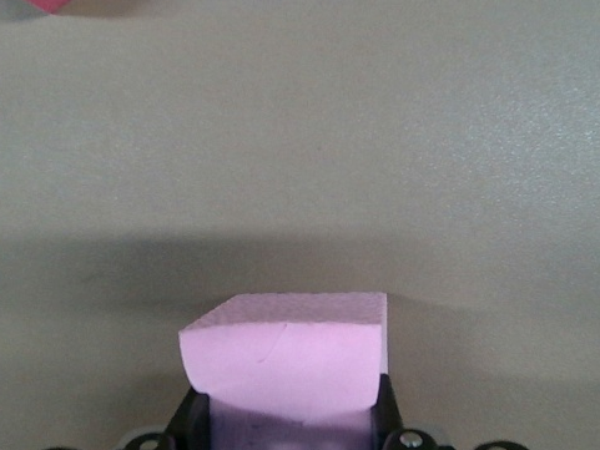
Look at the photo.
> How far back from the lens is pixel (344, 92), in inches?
7.5 inches
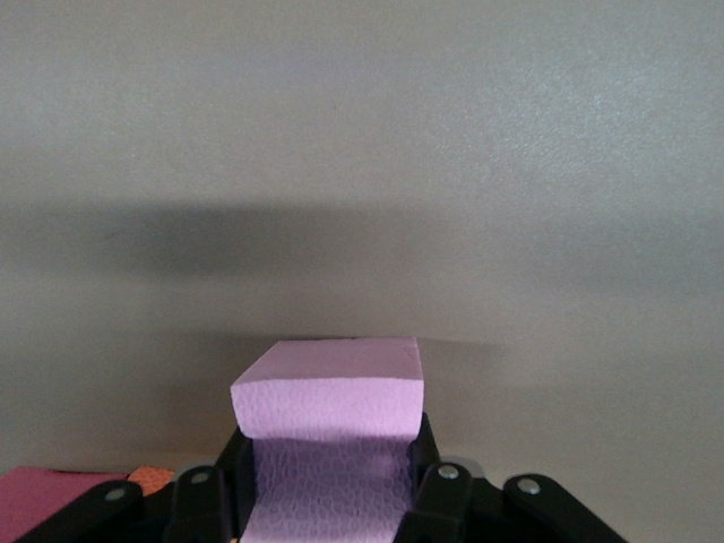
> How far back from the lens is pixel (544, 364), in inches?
7.4 inches
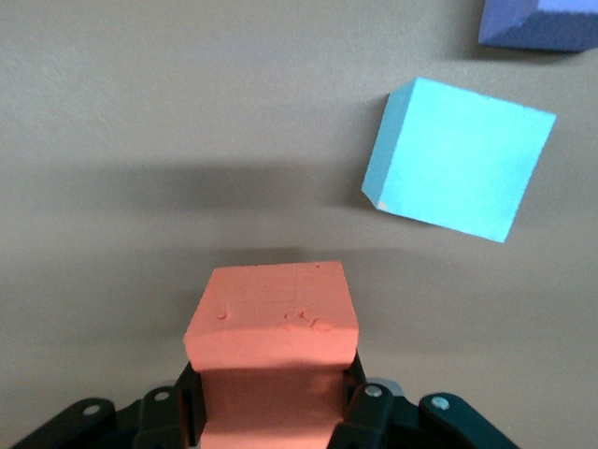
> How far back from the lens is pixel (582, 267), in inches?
8.8 inches
